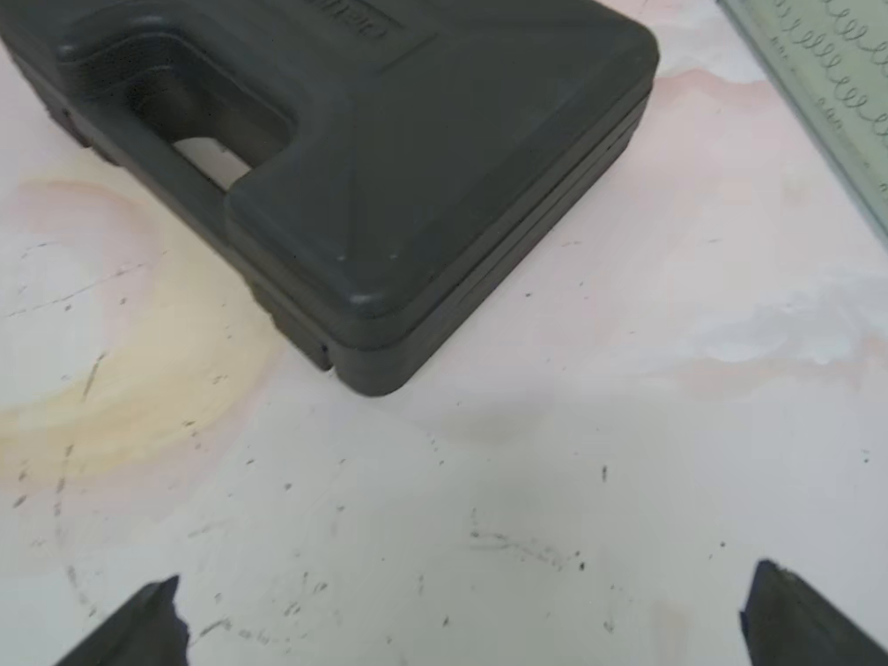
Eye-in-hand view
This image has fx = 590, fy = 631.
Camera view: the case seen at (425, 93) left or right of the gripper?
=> left
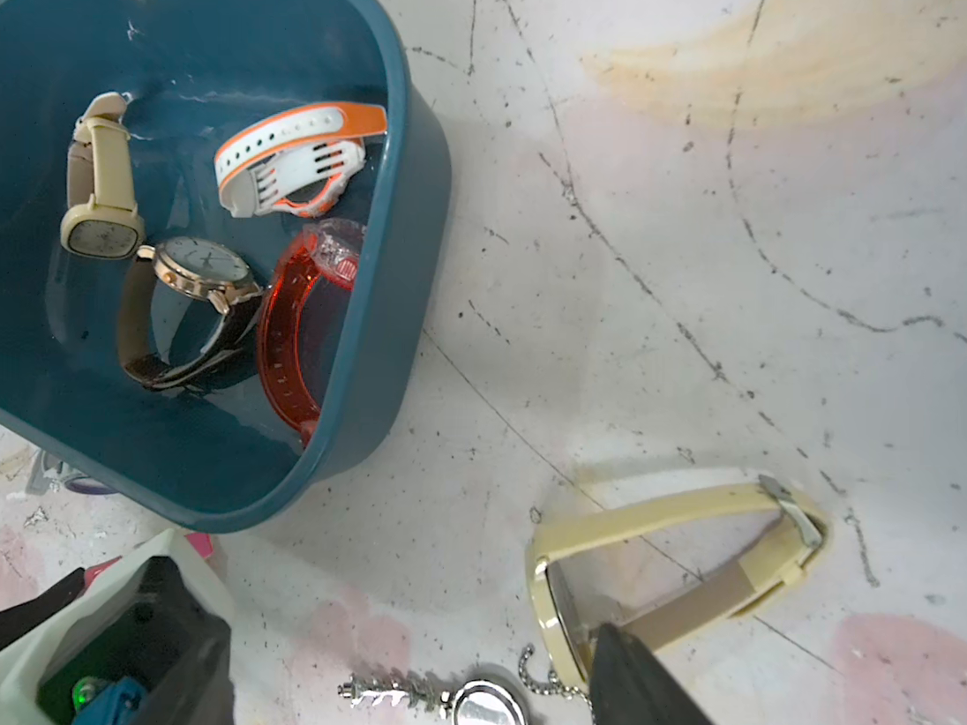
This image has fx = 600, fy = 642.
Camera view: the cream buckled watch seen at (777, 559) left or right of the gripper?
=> right
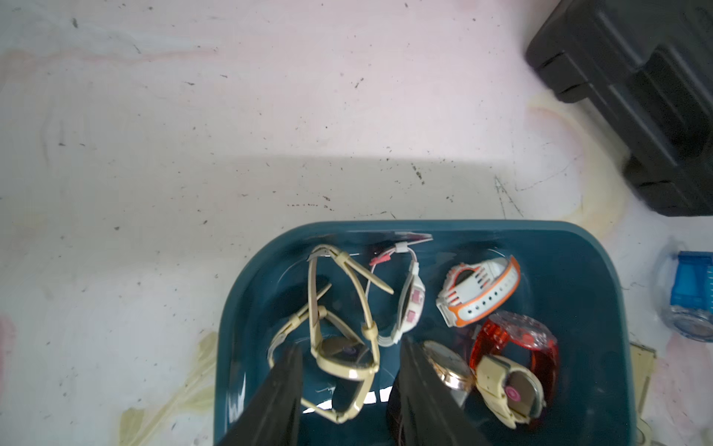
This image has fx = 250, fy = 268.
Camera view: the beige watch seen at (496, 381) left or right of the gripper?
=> right
